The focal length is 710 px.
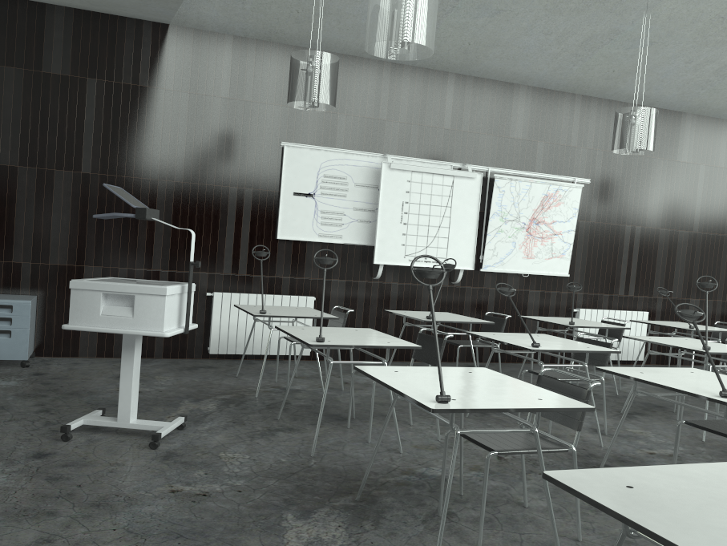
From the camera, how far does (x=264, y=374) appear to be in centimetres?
656

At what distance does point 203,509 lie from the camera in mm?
3162

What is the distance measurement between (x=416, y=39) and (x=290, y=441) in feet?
8.03

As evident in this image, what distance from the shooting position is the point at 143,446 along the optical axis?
13.3 feet

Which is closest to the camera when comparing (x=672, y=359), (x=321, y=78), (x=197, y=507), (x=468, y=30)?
(x=197, y=507)

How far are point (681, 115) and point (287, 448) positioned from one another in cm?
730

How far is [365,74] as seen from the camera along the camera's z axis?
25.1 ft

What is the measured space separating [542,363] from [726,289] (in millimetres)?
6058

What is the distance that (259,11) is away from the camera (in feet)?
22.4

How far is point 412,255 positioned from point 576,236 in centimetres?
229

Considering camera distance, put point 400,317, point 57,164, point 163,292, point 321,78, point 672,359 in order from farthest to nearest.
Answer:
point 672,359 > point 400,317 > point 57,164 > point 321,78 > point 163,292

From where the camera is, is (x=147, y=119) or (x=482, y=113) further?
(x=482, y=113)

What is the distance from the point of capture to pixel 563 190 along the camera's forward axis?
8320mm

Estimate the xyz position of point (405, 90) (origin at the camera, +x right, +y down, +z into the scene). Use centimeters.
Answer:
(46, -199, 779)

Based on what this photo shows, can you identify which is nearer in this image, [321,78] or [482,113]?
[321,78]

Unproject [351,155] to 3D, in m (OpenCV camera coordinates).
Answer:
(-0.13, -1.24, 7.56)

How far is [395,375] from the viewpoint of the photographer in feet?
10.3

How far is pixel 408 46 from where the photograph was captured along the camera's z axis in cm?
372

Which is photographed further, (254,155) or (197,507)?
(254,155)

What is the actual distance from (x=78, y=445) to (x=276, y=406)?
1604mm

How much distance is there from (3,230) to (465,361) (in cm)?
497

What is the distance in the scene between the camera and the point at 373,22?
11.9ft

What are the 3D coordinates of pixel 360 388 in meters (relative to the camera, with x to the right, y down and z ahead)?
(-0.03, 1.01, 6.22)
